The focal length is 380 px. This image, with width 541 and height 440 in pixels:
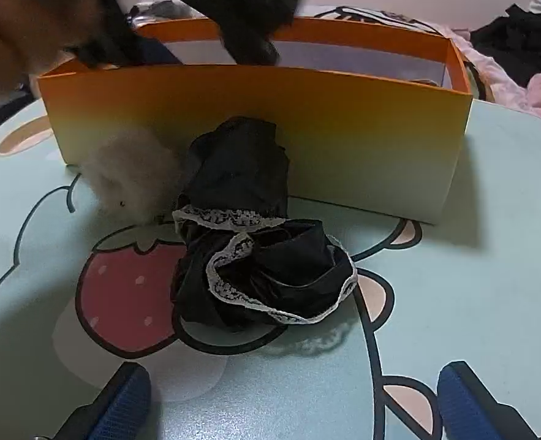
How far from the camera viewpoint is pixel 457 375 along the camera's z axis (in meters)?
0.090

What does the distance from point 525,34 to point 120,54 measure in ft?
4.043

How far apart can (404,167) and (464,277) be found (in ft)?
0.176

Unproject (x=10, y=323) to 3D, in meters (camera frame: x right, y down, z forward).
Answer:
(-0.119, 0.043, 0.136)

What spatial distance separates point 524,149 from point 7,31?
30.3 cm

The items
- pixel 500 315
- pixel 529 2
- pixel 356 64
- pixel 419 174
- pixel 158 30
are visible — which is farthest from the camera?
pixel 529 2

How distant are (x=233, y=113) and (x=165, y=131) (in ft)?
0.131

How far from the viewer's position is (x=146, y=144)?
166 mm

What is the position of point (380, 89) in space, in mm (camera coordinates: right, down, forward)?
(41, -51, 135)

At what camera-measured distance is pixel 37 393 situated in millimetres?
111

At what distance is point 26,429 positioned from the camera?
99mm

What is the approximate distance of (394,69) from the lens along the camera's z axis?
0.238m

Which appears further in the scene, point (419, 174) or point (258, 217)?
point (419, 174)

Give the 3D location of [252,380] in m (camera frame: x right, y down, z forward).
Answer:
(-0.006, 0.052, 0.116)

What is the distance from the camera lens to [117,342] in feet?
0.422

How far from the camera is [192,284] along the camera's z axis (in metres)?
0.121

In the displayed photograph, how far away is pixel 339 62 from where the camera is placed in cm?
25.1

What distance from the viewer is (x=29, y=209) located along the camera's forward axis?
0.664 ft

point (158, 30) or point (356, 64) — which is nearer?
point (356, 64)

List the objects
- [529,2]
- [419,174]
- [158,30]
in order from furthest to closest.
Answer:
[529,2], [158,30], [419,174]

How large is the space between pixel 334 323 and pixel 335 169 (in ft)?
0.233

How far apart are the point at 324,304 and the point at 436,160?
0.258ft

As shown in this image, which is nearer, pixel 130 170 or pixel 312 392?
pixel 312 392
